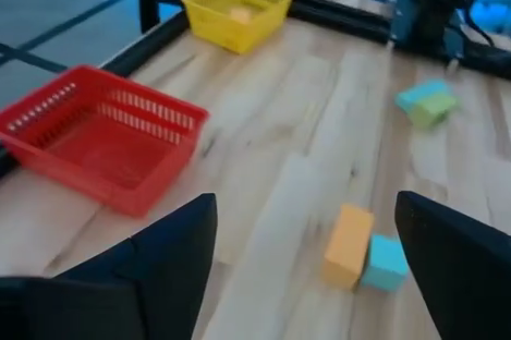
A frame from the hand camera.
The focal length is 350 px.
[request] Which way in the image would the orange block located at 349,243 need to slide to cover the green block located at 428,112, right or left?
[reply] right
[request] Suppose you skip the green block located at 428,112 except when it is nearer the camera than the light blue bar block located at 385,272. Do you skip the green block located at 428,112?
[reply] yes
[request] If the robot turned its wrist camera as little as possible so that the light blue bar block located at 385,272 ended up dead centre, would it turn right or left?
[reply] right
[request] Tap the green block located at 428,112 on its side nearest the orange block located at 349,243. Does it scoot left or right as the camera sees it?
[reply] right
